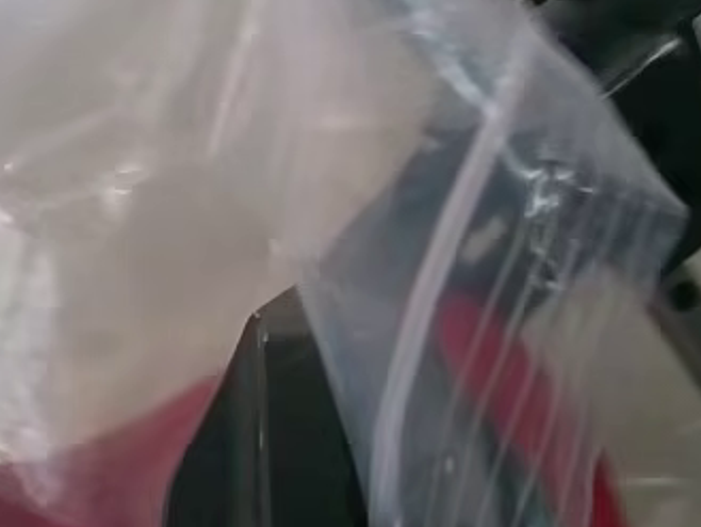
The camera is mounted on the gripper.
**Question:** closer to camera: point x=331, y=60 or point x=457, y=154?
**Answer:** point x=457, y=154

**Question:** Depth of point x=124, y=329 from the viewer (inches)?
**Answer:** 6.7 inches

**Question:** Taking point x=318, y=372 as the closer one, how much farther is point x=465, y=158 (inches)?
**Answer:** 1.3 inches

**Question:** I'd like to know which is nearer the camera: point x=450, y=293 or point x=638, y=208.
**Answer:** point x=450, y=293

**Question:** Give me the direct distance from point x=318, y=372 to point x=465, y=158. (Unit: inches)
**Answer:** 1.7 inches

